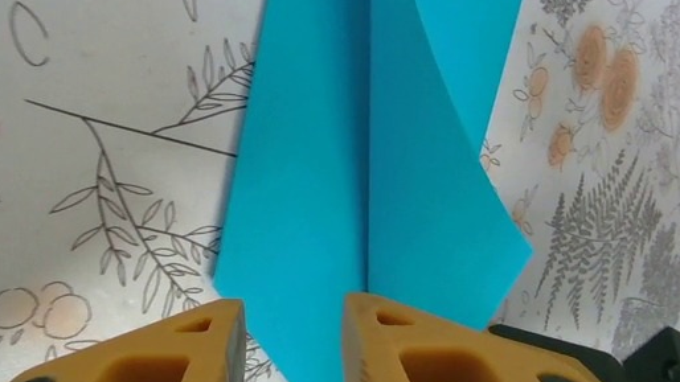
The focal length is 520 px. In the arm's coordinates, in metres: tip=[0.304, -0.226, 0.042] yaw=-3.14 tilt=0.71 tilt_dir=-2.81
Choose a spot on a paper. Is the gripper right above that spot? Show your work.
Paper: at (401, 218)
Where the gripper would land: (203, 257)
Gap right in the picture ≈ 0.056 m
Gap up in the picture ≈ -0.002 m
Picture right, in the arm's axes = (cos(yaw), sin(yaw)) = (cos(-3.14), sin(-3.14)) = (-1.000, -0.002)
Picture up, in the arm's axes = (-sin(yaw), cos(yaw)) = (0.002, -1.000)
Move = gap right · picture right + gap up · picture up = 0.056 · (-1.000, -0.002) + (-0.002) · (0.002, -1.000) = (-0.056, 0.002) m
New position = tip + move = (0.304, -0.226) + (-0.056, 0.002) = (0.248, -0.224) m
Distance to move = √((-0.056)² + 0.002²) = 0.056 m
Lined up (within 0.02 m)? 0.056 ≥ 0.02, so no
